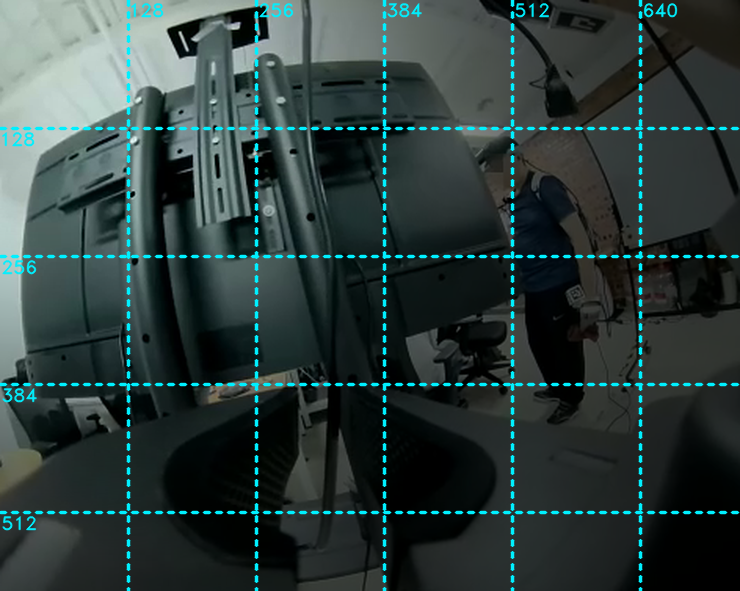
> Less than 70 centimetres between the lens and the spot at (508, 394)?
no
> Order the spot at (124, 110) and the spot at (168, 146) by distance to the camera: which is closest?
the spot at (168, 146)
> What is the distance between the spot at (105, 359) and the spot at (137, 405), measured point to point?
9.7 centimetres
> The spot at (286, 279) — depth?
32.4 centimetres
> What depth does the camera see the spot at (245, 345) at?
30.0 centimetres
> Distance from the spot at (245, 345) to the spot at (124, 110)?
68.0 centimetres
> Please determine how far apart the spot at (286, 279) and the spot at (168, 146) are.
28.7 centimetres
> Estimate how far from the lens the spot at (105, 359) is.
24.1 centimetres
